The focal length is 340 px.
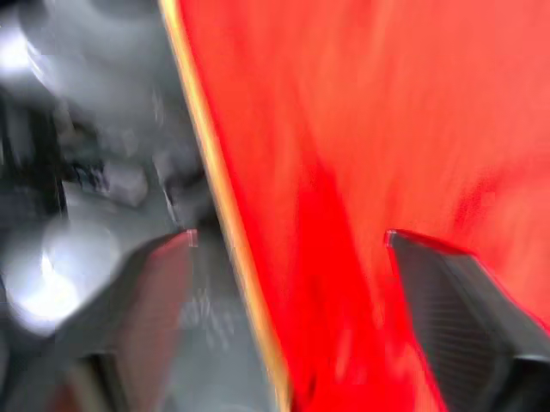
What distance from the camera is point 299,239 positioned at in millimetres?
160

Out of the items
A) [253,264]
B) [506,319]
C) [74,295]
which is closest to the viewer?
[506,319]

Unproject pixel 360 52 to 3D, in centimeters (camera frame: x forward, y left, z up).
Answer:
(18.7, -4.8, 8.4)

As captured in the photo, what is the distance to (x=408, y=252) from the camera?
0.309 ft

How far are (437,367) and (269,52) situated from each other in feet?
0.568

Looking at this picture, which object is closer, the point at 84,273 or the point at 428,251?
the point at 428,251

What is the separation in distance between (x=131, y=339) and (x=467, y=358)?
6.6 cm

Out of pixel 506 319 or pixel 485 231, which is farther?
pixel 485 231

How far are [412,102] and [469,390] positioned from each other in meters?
0.148

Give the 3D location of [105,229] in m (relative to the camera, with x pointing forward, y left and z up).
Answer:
(0.318, 0.162, -0.025)

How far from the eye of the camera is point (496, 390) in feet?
0.199

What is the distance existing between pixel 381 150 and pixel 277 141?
0.054m

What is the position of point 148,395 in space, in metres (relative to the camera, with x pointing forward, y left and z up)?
(0.071, 0.027, -0.041)

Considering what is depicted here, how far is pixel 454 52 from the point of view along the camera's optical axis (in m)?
0.182

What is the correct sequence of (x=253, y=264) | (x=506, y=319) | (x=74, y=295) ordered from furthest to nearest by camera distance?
(x=74, y=295) > (x=253, y=264) > (x=506, y=319)

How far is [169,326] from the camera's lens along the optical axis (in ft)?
0.273

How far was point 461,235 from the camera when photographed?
0.157 m

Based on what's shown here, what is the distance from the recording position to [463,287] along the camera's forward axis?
6.8cm

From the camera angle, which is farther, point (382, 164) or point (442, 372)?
point (382, 164)

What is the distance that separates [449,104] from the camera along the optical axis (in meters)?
0.175

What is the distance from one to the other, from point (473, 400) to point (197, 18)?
0.726 feet

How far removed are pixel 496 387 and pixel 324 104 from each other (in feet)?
0.492

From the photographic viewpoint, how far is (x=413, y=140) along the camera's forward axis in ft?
0.562
